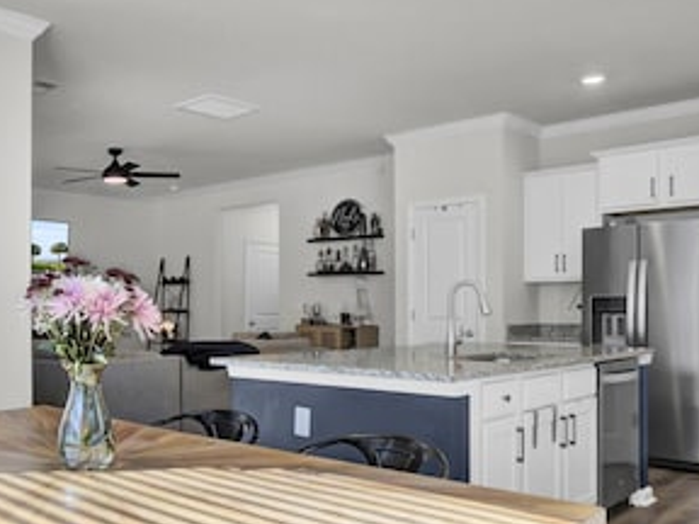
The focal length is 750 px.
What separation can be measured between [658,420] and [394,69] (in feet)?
9.99

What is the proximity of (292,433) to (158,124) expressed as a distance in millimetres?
3697

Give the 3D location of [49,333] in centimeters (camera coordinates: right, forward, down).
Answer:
(-65, 155, 15)

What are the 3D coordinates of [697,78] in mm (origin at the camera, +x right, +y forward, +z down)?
(2280, 5723, -1197)

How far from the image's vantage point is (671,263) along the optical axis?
223 inches

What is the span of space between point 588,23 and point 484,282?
2488 millimetres

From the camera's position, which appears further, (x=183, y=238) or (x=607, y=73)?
(x=183, y=238)

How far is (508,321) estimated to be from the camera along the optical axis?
6.61 meters

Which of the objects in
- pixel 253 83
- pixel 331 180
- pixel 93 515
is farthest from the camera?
pixel 331 180

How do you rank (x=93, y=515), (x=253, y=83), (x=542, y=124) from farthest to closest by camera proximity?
(x=542, y=124) → (x=253, y=83) → (x=93, y=515)

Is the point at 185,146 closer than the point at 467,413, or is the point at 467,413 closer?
the point at 467,413

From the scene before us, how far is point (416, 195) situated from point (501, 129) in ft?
2.95

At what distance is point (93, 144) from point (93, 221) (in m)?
2.62

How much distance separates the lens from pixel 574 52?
5.04m

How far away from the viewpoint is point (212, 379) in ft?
19.5

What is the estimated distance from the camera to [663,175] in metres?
5.98

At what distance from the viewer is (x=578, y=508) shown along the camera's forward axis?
53.8 inches

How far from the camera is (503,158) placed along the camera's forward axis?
21.4 ft

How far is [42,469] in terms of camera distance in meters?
1.56

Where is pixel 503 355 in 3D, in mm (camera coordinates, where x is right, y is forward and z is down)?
(784, 4140, 508)

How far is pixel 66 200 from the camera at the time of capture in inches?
353

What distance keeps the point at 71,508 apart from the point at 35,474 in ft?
1.00

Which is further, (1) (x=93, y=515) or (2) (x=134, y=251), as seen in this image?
(2) (x=134, y=251)
